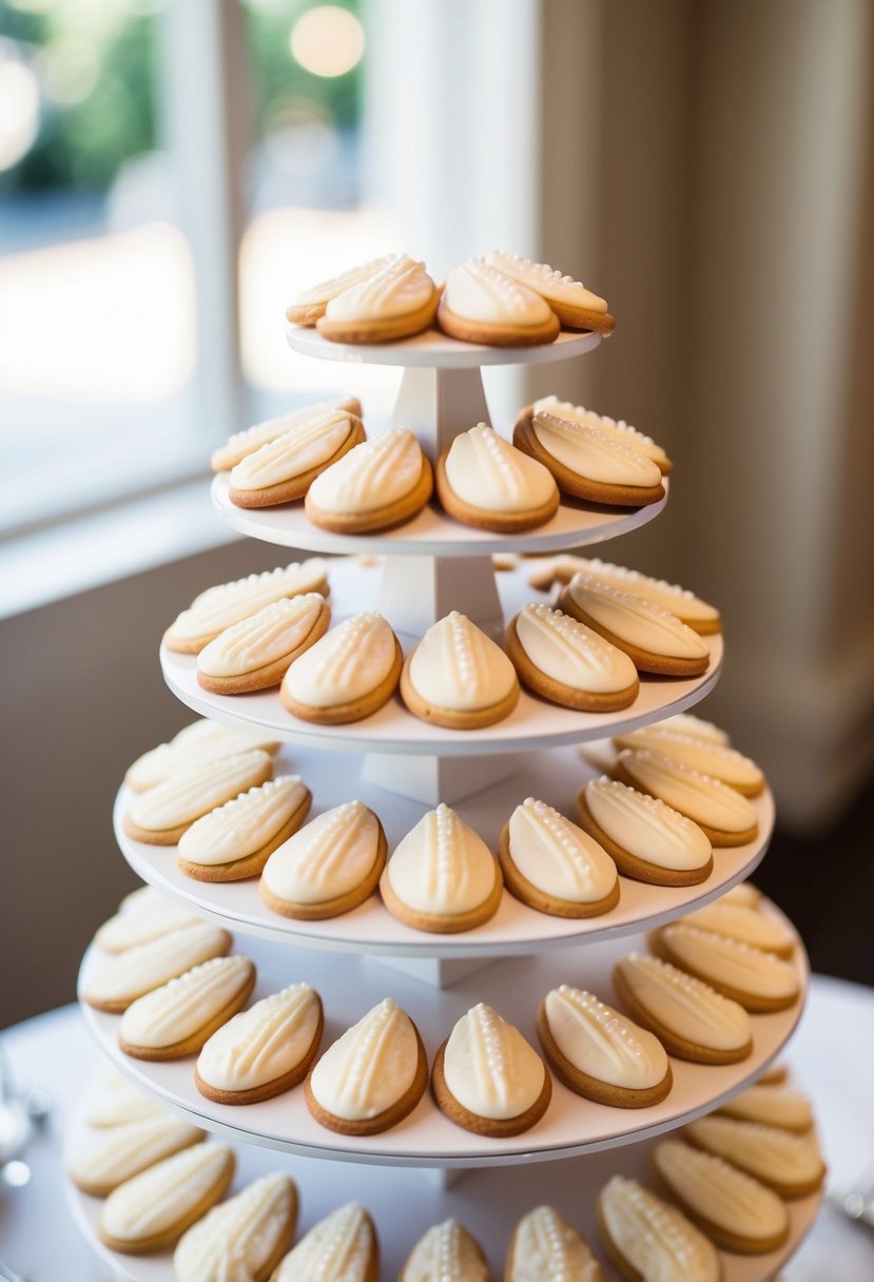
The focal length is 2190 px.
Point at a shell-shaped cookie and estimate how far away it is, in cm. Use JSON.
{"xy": [167, 1195], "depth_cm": 102.3}
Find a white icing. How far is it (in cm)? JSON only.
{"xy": [491, 1066], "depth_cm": 94.0}
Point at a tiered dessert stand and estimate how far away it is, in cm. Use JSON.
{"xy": [414, 957], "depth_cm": 95.7}
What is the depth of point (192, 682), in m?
0.98
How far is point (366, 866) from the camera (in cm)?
95.5
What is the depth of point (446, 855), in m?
0.94
